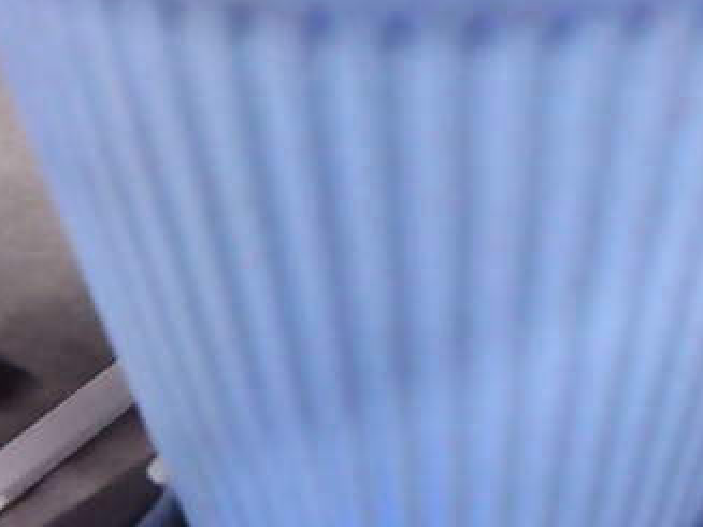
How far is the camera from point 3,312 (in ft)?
1.547

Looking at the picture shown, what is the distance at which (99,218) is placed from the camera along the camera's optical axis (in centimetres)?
6.8

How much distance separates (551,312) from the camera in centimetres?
6.2

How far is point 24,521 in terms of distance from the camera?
15.71 inches

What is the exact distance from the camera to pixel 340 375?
6.7 centimetres

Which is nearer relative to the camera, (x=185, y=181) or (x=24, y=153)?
(x=185, y=181)

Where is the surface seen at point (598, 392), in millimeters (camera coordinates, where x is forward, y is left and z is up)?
(67, -17, -9)

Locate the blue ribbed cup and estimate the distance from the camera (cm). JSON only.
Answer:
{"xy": [439, 248], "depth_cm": 5.9}

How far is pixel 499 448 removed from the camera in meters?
0.070

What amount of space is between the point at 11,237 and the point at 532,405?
0.475 metres

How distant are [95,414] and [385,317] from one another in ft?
1.261

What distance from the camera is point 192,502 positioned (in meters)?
0.090

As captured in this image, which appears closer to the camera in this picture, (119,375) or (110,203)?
(110,203)

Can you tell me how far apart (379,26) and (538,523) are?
0.144 ft

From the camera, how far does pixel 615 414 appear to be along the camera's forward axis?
6.9 centimetres

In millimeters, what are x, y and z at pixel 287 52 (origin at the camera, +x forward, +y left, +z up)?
(52, 3, 11)

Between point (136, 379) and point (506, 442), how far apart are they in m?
0.031
